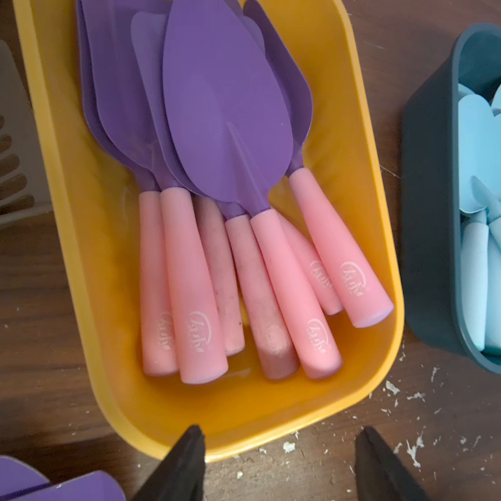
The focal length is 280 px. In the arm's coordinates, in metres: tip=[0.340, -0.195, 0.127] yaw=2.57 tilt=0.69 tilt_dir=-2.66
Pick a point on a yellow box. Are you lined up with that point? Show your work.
Yellow box: pixel (239, 421)
Spot straight below the gripper: (232, 371)
Gap right in the picture ≈ 0.001 m
Gap up in the picture ≈ -0.021 m
Picture right, in the arm's axes = (cos(yaw), sin(yaw)) = (cos(2.57), sin(2.57)) = (-0.841, 0.541)
Picture up, in the arm's axes = (-sin(yaw), cos(yaw)) = (-0.541, -0.841)
Move = gap right × picture right + gap up × picture up = 0.001 × (-0.841, 0.541) + (-0.021) × (-0.541, -0.841) = (0.011, 0.018) m
Target = tip + move = (0.340, -0.195) + (0.011, 0.018) = (0.351, -0.177) m
Length of the move = √(0.011² + 0.018²) = 0.021 m
Lined up (within 0.02 m)? 0.021 ≥ 0.02, so no
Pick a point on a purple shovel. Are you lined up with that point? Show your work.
Purple shovel: pixel (362, 293)
Spot straight below the gripper: (232, 371)
Gap right in the picture ≈ 0.071 m
Gap up in the picture ≈ 0.040 m
Picture right, in the arm's axes = (cos(yaw), sin(yaw)) = (cos(2.57), sin(2.57)) = (-0.841, 0.541)
Picture up, in the arm's axes = (-sin(yaw), cos(yaw)) = (-0.541, -0.841)
Move = gap right × picture right + gap up × picture up = 0.071 × (-0.841, 0.541) + 0.040 × (-0.541, -0.841) = (-0.081, 0.005) m
Target = tip + move = (0.340, -0.195) + (-0.081, 0.005) = (0.259, -0.190) m
Length of the move = √((-0.081)² + 0.005²) = 0.081 m
Lined up (within 0.02 m)? 0.081 ≥ 0.02, so no
